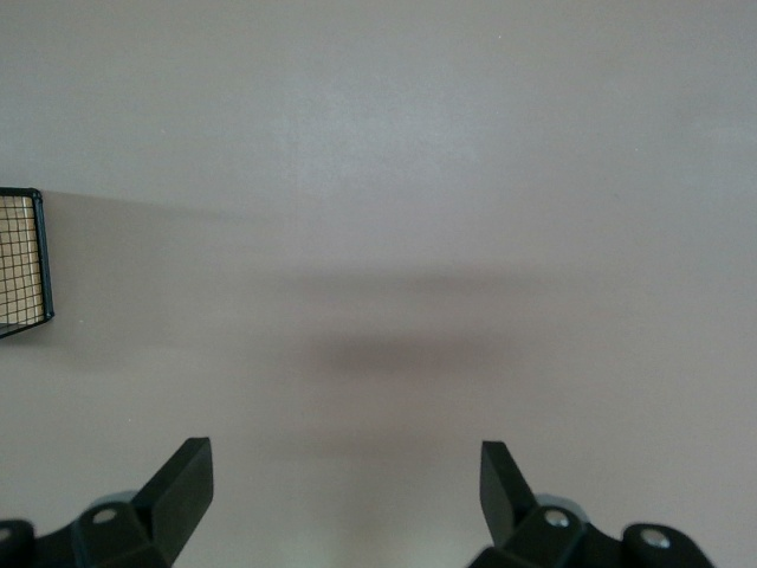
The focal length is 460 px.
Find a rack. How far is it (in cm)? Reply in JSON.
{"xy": [24, 259], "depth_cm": 52.2}
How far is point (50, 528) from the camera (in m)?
0.612
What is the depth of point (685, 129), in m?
0.516
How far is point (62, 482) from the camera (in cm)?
60.0
